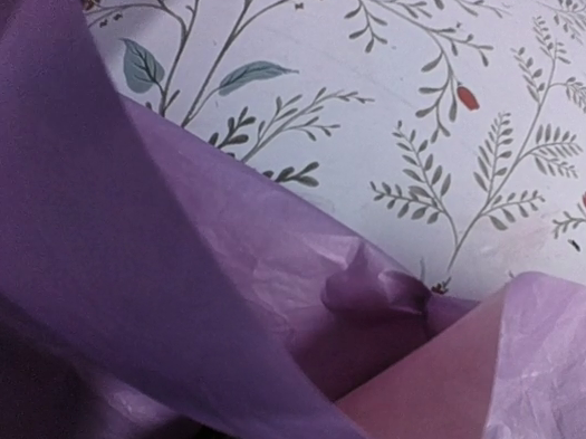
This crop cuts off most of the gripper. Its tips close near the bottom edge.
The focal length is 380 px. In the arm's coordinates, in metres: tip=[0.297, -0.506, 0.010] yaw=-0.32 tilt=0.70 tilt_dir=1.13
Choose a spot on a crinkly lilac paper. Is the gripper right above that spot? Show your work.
Crinkly lilac paper: pixel (150, 269)
Spot straight below the gripper: (335, 429)
Error right in the image ≈ -0.052 m
Error up in the image ≈ 0.044 m
Image right, in the arm's axes = (cos(yaw), sin(yaw)) = (cos(-0.32), sin(-0.32)) = (0.949, -0.315)
Image up, in the arm's axes = (-sin(yaw), cos(yaw)) = (0.315, 0.949)
Move = error right * image right + error up * image up = -0.052 * (0.949, -0.315) + 0.044 * (0.315, 0.949) = (-0.035, 0.058) m
Goal = tip + move = (0.297, -0.506) + (-0.035, 0.058) = (0.262, -0.448) m
Length of the move = sqrt((-0.035)^2 + 0.058^2) = 0.068 m
Lined up (within 0.02 m)? 0.068 >= 0.02, so no
